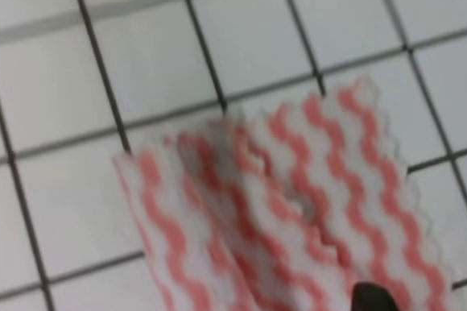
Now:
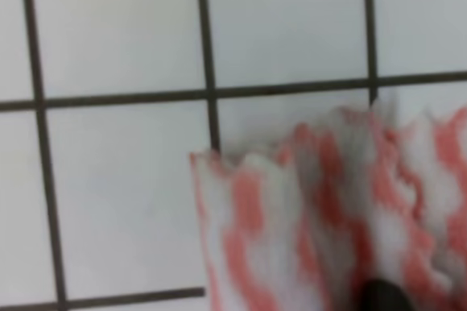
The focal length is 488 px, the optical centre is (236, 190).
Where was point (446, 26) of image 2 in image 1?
[236, 46]
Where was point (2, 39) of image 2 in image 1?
out of view
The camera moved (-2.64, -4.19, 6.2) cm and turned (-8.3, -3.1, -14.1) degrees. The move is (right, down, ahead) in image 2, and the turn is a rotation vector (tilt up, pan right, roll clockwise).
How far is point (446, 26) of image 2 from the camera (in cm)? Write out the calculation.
Match in image 1: (236, 46)
Lens distortion: small
Corrected for the turn = (236, 46) rotated by (8.3, 3.1, 14.1) degrees = (309, -27)
Disparity in x = 309 - 446 = -137 px
Pixels from centre = 309 - 236 = 73 px
Depth = (focal length * move right - pixels from centre * move ahead) / disparity = (488 * (-2.64) - 73 * 6.2) / (-137) = (-1288.32 - 452.6) / (-137) = -1740.92 / (-137) = 12.7 cm
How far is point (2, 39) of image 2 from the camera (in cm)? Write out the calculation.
Match in image 1: out of view, so can't triangulate
Depth by eye: about 12.0 cm
